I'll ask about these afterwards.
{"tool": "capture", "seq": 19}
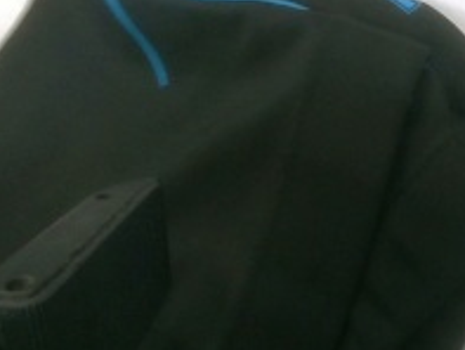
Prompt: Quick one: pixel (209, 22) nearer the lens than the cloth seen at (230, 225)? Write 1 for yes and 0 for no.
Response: 0

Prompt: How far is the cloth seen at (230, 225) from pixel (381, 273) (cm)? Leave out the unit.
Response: 4.0

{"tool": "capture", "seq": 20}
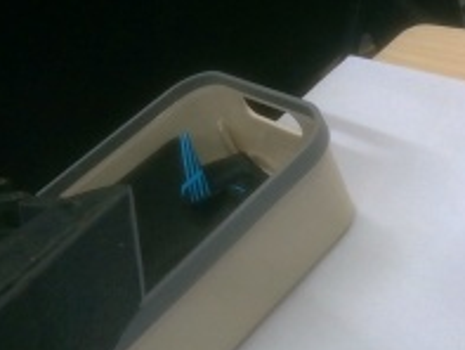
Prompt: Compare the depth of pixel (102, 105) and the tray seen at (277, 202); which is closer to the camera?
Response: tray seen at (277, 202)

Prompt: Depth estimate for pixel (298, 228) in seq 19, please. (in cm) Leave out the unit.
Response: 12.0

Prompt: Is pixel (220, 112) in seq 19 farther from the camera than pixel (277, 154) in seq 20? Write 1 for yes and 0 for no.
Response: 0

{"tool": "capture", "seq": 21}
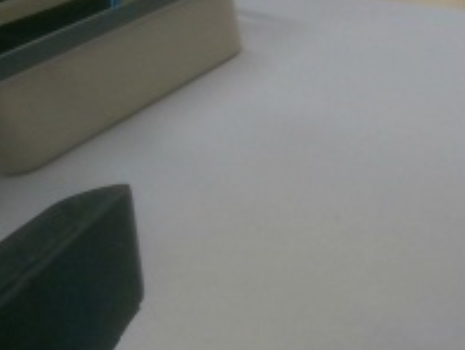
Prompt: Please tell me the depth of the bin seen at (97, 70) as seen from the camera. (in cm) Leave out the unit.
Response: 42.5

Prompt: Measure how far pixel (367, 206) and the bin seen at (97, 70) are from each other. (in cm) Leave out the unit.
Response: 24.4

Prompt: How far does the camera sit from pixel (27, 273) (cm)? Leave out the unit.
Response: 6.8

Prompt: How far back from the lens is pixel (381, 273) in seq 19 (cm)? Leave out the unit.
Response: 11.2

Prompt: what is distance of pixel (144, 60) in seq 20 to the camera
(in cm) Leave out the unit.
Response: 123.6

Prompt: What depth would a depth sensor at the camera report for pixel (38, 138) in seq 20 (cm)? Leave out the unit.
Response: 117.7

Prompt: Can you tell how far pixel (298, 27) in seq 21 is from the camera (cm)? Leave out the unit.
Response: 53.2

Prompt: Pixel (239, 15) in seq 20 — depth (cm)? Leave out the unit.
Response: 131.1

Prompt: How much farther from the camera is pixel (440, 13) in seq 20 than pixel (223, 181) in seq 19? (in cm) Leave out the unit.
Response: 121.8

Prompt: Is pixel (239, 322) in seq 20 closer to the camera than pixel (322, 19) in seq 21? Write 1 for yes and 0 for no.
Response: 1

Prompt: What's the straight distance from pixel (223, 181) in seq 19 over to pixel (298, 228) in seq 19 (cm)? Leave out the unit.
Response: 2.7

